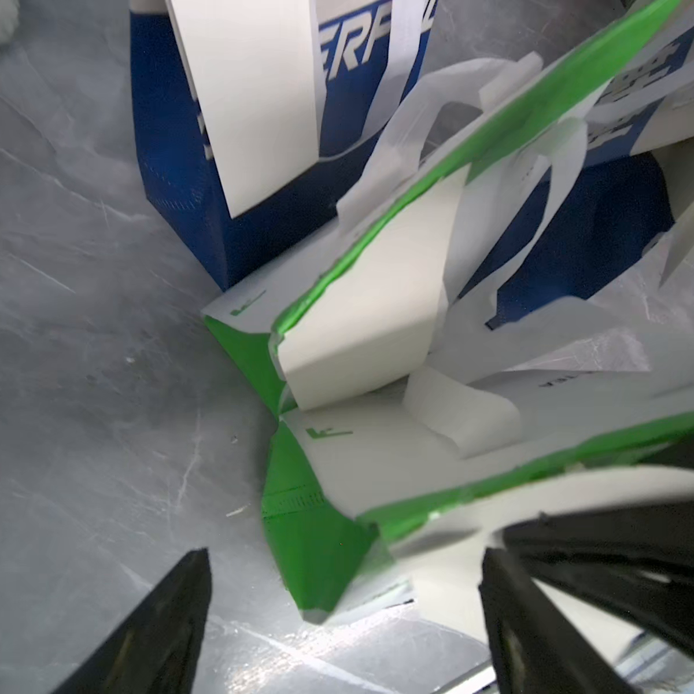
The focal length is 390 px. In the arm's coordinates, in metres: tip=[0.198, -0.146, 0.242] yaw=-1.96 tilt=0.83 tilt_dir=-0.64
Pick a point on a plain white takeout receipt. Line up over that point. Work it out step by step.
Plain white takeout receipt: at (246, 41)
Where the gripper would land: (275, 514)
Gap right in the image ≈ -0.042 m
Gap up in the image ≈ 0.200 m
Image right, in the arm's axes = (cos(yaw), sin(yaw)) = (cos(-1.96), sin(-1.96)) = (-0.379, -0.925)
Image up, in the arm's axes = (-sin(yaw), cos(yaw)) = (0.925, -0.379)
Move = gap right × image right + gap up × image up = -0.042 × (-0.379, -0.925) + 0.200 × (0.925, -0.379) = (0.201, -0.037) m
Target = tip + move = (0.198, -0.146) + (0.201, -0.037) = (0.399, -0.183) m
Distance to move = √(0.201² + (-0.037)²) = 0.204 m
Lined up before moving (within 0.02 m)? 0.204 ≥ 0.02, so no
